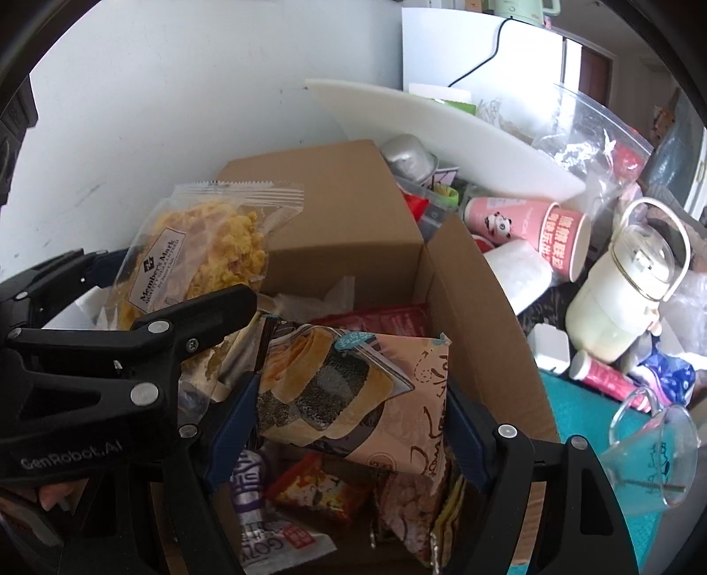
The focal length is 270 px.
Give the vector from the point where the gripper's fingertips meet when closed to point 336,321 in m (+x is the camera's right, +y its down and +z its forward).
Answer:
(-0.009, -0.023, 0.057)

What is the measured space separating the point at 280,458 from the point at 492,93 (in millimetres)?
855

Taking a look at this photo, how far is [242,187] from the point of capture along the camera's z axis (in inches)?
4.66

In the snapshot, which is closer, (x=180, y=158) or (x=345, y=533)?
(x=345, y=533)

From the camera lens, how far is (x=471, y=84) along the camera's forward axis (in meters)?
0.50

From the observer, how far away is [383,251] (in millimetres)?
211

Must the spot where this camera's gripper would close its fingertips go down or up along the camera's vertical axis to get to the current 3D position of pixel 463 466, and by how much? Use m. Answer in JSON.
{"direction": "down", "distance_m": 0.018}

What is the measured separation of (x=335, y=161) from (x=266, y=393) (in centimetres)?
29.3

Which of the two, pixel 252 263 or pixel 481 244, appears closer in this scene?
pixel 252 263

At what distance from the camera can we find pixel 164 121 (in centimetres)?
24.7

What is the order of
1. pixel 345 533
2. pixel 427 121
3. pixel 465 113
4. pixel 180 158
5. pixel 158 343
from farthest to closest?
pixel 180 158 → pixel 427 121 → pixel 465 113 → pixel 345 533 → pixel 158 343

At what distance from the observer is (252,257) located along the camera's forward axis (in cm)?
11.0

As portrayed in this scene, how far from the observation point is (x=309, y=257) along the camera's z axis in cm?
21.0

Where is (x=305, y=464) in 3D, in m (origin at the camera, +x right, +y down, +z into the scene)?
(-0.028, 0.107, 0.155)

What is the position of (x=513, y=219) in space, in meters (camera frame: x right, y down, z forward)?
(0.204, -0.102, 0.281)

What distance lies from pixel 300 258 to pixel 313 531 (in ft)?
0.65

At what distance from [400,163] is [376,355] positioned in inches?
11.87

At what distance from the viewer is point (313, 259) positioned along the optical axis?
0.21 meters

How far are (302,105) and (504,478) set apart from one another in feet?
2.04

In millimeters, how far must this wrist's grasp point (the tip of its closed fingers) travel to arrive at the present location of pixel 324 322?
60

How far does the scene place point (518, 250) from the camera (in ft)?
0.85

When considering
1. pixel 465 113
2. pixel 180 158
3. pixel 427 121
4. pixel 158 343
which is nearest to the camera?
pixel 158 343

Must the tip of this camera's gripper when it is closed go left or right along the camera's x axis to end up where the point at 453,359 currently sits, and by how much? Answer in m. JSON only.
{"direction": "right", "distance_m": 0.067}

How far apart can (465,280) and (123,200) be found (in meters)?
0.40

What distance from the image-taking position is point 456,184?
37.4 cm

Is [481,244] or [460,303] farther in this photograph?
[481,244]

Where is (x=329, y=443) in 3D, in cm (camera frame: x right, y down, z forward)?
(-0.7, 5.3, 9.2)
